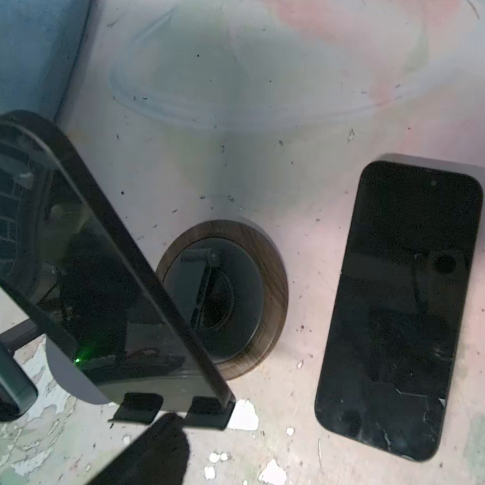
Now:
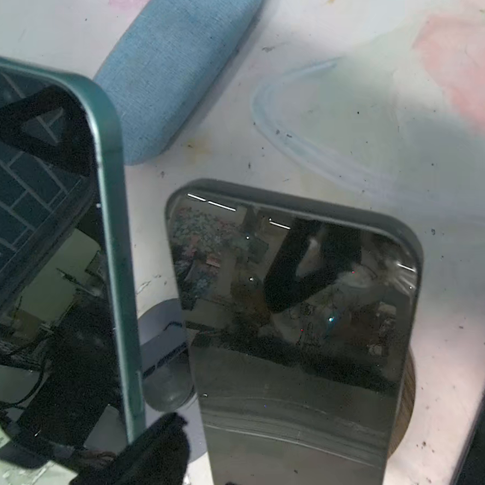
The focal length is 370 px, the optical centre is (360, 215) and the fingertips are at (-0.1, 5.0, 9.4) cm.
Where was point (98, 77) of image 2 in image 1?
out of view
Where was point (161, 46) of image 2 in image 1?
[5, 53]
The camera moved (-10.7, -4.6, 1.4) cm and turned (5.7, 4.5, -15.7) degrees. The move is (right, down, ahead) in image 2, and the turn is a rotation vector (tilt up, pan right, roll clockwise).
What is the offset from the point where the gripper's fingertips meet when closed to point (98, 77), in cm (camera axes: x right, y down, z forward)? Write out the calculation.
Same point in image 1: out of view, so can't triangulate
Depth ≈ 23.9 cm
Right of the camera ≈ -17.0 cm
Down from the camera ≈ -8.4 cm
From the fingertips = (right, down, depth) − fingertips = (-17.0, -8.4, 23.9) − (-0.1, 5.0, 9.4) = (-16.9, -13.4, 14.5) cm
Between the fingers? no
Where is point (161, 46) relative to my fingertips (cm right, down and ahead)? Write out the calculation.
Same point in image 1: (5, 53)
Lens distortion: small
With the camera's turn undone = (5, 53) rotated by (-5.7, -4.5, 15.7) degrees = (21, -10)
Shift in x = 21 − 161 = -140 px
Pixels from centre = 21 − 360 = -339 px
Depth = (focal length × move right − pixels from centre × move ahead) / shift = (370 × (-10.7) − (-339) × 1.4) / (-140) = (-3959 − (-474.6)) / (-140) = -3484.4 / (-140) = 24.9 cm
Right of the camera ≈ -13.5 cm
Down from the camera ≈ -10.7 cm
From the fingertips = (right, down, depth) − fingertips = (-13.5, -10.7, 24.9) − (-0.1, 5.0, 9.4) = (-13.4, -15.7, 15.5) cm
Between the fingers? no
